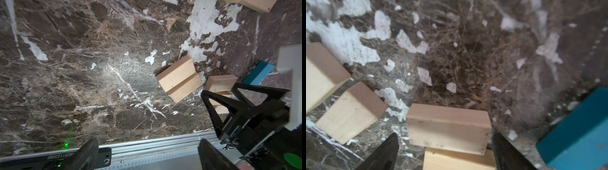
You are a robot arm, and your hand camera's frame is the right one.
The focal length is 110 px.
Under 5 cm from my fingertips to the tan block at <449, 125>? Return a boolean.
true
